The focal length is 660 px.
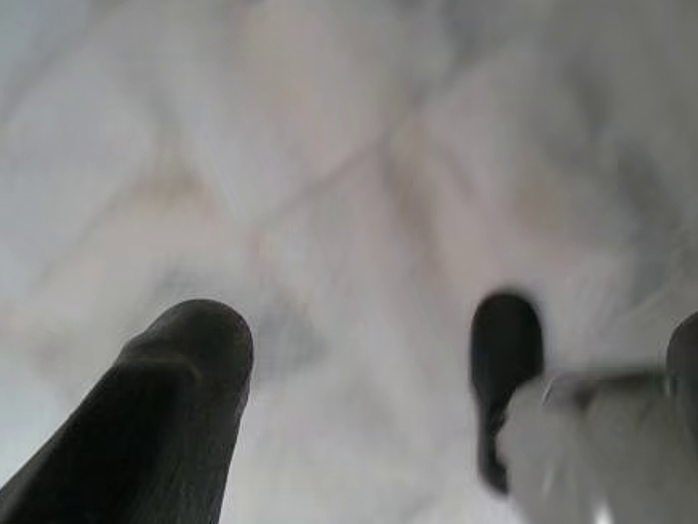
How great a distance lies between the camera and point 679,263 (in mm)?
529

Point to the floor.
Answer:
(141,159)

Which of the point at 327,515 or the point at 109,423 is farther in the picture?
the point at 327,515

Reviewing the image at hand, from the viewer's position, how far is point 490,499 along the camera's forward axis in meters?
0.53

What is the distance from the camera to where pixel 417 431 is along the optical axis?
54.9cm

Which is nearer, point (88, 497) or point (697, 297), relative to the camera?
point (88, 497)

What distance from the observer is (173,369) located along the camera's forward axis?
0.08m

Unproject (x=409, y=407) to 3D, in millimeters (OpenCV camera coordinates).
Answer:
(53, 127, 552)

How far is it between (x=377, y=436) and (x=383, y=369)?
59 mm

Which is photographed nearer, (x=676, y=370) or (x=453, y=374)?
(x=676, y=370)

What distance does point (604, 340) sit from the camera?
1.742ft

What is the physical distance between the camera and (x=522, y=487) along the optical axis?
0.973 feet

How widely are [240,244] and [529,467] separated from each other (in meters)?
0.36

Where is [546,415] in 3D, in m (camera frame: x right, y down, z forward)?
(0.087, 0.068, 0.275)

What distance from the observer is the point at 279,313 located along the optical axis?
57.4cm

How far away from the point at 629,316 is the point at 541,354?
0.08 metres

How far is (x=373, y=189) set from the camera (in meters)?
0.57

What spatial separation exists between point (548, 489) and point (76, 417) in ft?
0.76
